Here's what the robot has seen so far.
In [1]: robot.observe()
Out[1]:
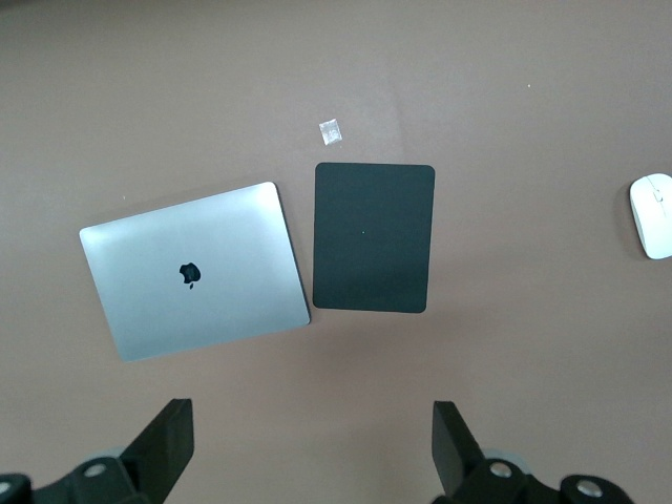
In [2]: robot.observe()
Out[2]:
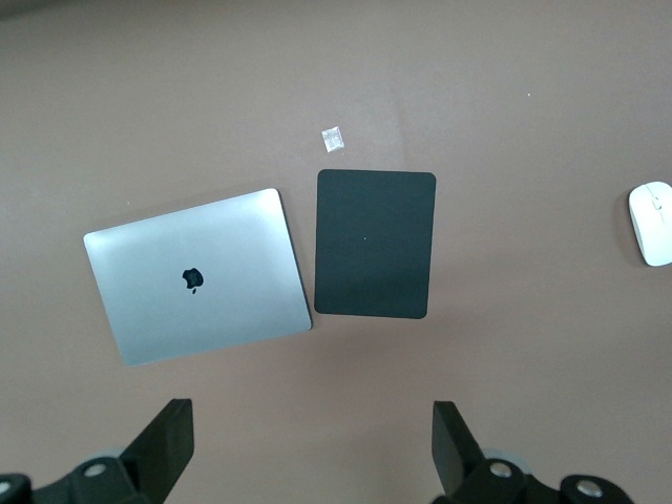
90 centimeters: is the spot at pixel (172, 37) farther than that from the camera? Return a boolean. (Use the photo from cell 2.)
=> False
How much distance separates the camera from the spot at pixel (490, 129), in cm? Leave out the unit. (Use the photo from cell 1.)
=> 53.6
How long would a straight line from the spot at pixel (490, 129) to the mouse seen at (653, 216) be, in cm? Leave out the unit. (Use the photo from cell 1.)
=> 23.5
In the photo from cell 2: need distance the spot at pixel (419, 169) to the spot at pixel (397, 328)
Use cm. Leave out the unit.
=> 22.7
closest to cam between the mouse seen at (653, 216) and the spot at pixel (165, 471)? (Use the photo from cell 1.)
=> spot at pixel (165, 471)
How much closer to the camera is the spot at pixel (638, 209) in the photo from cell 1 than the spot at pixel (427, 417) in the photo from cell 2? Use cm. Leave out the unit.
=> 8.9
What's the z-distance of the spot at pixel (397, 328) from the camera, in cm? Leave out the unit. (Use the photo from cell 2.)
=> 59.1
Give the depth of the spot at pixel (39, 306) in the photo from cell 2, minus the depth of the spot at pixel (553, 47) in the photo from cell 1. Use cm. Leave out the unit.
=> 11.5
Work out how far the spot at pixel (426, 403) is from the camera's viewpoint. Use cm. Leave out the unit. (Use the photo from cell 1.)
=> 60.3
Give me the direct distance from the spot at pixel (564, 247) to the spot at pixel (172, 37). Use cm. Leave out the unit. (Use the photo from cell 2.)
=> 61.1
